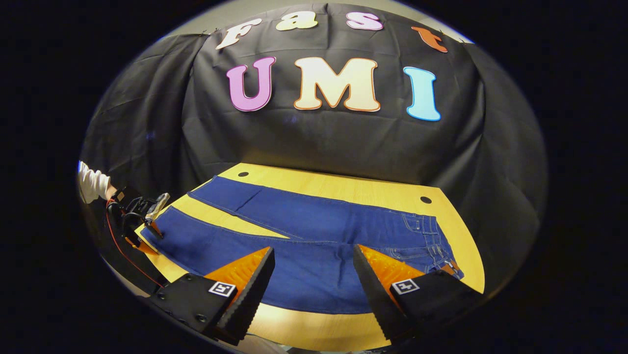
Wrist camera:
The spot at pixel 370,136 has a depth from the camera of 24.4 inches.
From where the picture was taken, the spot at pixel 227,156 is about 31.7 inches away.
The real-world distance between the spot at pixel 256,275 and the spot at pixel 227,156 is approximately 34.9 inches.
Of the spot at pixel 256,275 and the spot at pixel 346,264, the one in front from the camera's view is the spot at pixel 256,275.
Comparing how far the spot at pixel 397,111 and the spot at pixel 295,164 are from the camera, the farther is the spot at pixel 295,164.
